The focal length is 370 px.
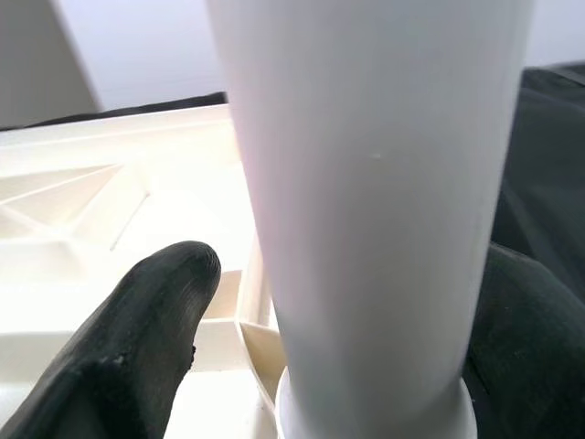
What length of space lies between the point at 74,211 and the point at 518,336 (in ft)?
0.822

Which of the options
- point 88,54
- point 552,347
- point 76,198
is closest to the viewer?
point 552,347

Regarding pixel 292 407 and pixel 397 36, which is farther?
pixel 292 407

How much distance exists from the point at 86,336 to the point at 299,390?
39 mm

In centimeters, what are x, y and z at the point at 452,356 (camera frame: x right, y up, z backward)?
(2.7, -2.3, -6.1)

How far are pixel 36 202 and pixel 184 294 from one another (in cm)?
22.0

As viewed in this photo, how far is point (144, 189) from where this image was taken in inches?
10.37

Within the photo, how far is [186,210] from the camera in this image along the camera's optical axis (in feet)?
0.771

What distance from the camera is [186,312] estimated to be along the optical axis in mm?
73

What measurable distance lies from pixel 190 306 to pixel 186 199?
0.180 meters

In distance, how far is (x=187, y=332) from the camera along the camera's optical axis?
7.4cm

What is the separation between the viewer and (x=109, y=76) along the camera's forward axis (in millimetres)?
473

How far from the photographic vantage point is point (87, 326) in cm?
6.3

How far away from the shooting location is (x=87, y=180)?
256 mm

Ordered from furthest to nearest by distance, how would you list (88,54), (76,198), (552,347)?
(88,54) → (76,198) → (552,347)

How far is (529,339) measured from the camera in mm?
61

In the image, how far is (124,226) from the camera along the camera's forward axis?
0.234m

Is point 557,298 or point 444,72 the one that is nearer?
point 444,72

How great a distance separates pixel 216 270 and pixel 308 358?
0.135 ft

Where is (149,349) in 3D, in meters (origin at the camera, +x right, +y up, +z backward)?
(-0.023, -0.022, -0.060)

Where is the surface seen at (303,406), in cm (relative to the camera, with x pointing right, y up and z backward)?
(0.2, -3.7, -7.0)

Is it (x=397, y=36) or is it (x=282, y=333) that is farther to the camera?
(x=282, y=333)
